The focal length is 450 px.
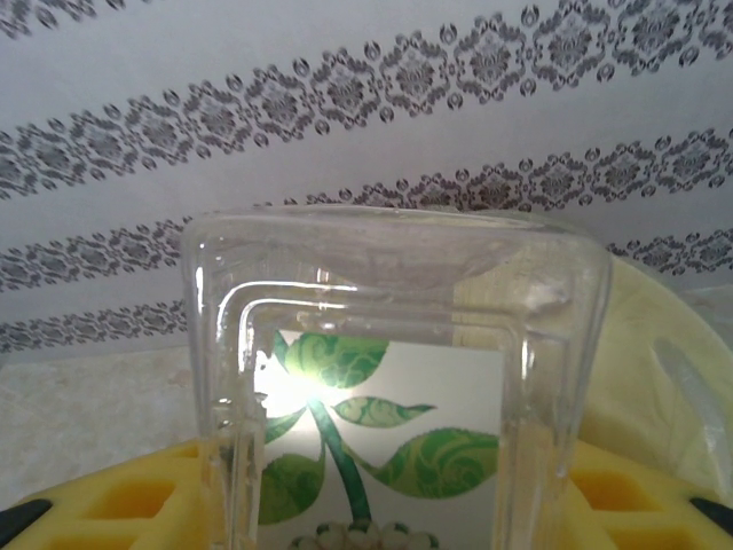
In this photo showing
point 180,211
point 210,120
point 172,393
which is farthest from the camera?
point 172,393

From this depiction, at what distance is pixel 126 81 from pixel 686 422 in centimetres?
47.3

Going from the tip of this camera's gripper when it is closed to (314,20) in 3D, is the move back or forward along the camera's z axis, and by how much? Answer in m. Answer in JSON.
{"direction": "forward", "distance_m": 0.245}

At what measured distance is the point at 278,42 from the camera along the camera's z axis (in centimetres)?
35.1

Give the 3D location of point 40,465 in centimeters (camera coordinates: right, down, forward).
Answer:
(-45.0, 25.6, 61.5)

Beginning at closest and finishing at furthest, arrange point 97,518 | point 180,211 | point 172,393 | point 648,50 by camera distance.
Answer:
1. point 97,518
2. point 648,50
3. point 180,211
4. point 172,393

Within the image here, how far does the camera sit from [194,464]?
0.074 m

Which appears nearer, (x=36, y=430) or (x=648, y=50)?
(x=648, y=50)

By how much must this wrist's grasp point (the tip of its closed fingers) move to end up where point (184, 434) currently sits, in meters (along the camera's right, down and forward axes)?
(-0.242, 0.170, 0.500)

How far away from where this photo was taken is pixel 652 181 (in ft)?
1.427

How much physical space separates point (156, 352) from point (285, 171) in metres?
0.417

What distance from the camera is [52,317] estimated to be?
2.130 ft

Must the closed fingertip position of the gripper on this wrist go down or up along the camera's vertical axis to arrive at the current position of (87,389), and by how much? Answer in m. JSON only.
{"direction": "down", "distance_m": 0.132}

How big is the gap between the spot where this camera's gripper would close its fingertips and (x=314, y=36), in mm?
341

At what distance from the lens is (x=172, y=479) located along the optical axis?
72mm

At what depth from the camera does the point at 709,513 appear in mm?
61

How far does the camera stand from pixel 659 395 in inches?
10.51

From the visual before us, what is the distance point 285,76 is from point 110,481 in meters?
0.364

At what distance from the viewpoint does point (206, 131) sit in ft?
1.354

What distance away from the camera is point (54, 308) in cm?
63.2

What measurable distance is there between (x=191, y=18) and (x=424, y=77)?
0.186 metres

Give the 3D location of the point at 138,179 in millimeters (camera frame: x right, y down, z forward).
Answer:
(-233, -102, 456)

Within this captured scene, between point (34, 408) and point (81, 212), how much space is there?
385 mm

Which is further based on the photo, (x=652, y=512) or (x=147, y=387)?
(x=147, y=387)

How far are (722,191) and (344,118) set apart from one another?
37.8cm

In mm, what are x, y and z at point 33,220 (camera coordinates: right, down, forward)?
(-377, -67, 504)
